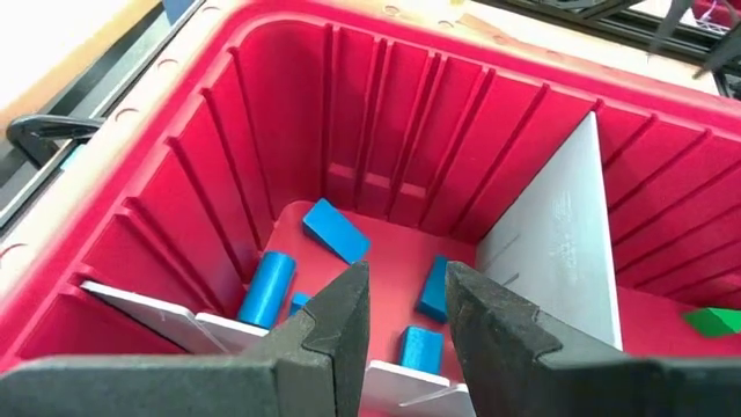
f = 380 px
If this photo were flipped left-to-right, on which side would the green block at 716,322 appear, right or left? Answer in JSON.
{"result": "left"}
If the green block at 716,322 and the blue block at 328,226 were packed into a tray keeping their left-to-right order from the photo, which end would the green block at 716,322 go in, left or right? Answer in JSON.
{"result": "right"}
